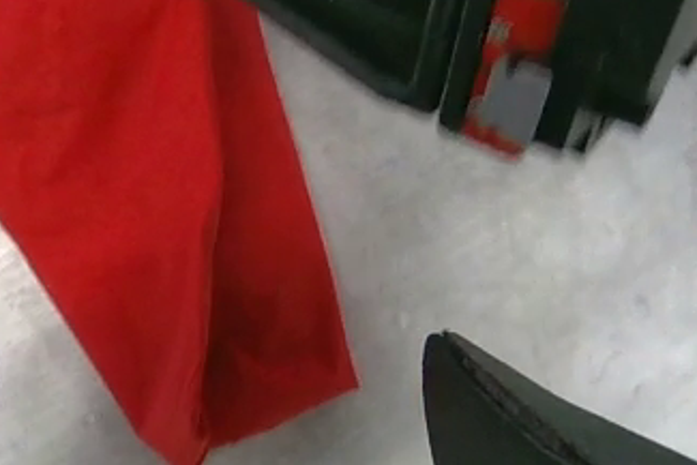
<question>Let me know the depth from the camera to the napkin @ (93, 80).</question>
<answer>Close to 6.7 inches.</answer>
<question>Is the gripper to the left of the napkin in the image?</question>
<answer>No</answer>
